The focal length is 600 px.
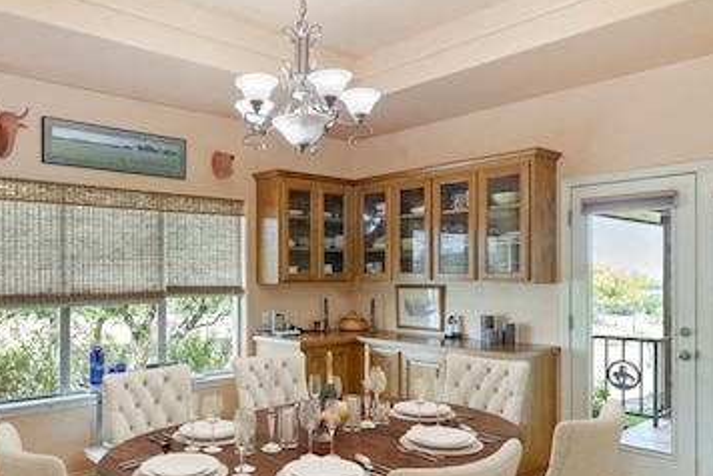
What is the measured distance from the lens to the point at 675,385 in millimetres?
4065

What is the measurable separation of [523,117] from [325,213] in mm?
1735

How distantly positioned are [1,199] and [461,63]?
306 cm

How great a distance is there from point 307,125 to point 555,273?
268cm

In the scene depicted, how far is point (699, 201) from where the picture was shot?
3995 mm

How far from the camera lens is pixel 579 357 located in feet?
14.5

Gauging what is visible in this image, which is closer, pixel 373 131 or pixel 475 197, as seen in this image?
pixel 475 197

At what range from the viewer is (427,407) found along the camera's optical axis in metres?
2.76

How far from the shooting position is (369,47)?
14.1ft

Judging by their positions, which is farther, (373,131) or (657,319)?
(373,131)

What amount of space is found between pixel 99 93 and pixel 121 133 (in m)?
0.31

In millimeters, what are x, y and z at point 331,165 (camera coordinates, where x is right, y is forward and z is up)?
(-267, 5700, 672)

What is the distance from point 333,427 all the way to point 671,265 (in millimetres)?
2794

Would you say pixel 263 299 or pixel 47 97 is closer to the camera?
pixel 47 97

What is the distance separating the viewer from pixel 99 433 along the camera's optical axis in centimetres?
394

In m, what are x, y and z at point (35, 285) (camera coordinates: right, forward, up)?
(-2.15, 3.75, -0.31)

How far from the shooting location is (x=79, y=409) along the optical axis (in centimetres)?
388

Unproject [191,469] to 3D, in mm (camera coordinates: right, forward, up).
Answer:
(-538, 1857, -749)

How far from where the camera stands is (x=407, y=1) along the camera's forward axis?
3.63 m

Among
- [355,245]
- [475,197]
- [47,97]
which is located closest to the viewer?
[47,97]

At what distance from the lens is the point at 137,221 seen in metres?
4.31

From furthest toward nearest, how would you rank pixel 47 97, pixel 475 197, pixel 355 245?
pixel 355 245 → pixel 475 197 → pixel 47 97

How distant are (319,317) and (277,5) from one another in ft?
9.48
